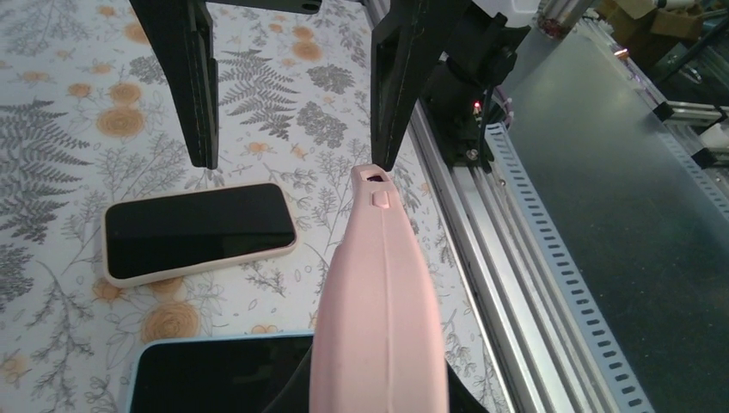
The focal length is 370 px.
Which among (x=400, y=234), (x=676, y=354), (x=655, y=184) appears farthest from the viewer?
(x=655, y=184)

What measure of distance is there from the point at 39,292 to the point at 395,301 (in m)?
0.313

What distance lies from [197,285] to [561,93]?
63.0cm

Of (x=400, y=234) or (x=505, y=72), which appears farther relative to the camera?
(x=505, y=72)

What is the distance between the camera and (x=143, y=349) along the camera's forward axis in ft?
0.839

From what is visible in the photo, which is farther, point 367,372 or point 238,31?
point 238,31

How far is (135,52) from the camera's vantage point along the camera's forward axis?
0.418 meters

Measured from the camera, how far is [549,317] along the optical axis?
378 mm

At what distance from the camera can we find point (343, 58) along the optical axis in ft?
1.713

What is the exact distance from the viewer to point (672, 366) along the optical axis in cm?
38.5

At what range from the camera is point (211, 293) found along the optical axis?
0.301 meters

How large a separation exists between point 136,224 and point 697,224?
2.326 ft

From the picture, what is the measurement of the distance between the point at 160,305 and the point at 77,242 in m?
0.085

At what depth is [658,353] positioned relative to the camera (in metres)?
0.389

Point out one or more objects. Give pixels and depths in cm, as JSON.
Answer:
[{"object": "pink case", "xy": [379, 301], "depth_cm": 7.3}, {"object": "aluminium rail", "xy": [508, 259], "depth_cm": 41.1}]

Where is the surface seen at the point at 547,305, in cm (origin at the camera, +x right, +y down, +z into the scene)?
(18.8, 10.3, 38.5)

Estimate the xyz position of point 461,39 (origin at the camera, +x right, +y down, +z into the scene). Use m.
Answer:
(0.105, -0.183, 0.408)

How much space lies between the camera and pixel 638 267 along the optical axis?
45.1 cm
